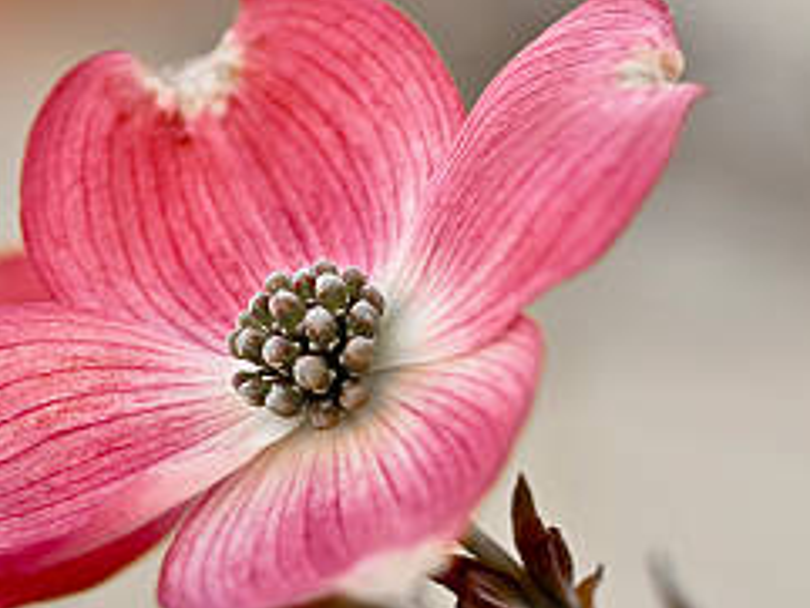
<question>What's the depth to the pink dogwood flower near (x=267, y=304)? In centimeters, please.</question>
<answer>25.3 cm</answer>
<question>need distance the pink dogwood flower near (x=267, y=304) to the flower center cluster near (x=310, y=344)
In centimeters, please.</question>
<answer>0.6 cm</answer>
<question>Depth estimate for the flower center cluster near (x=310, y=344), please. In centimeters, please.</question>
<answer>24.8 cm</answer>
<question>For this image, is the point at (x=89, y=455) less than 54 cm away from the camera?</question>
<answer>yes</answer>
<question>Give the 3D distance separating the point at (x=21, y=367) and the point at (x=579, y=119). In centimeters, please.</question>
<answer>4.6 cm</answer>
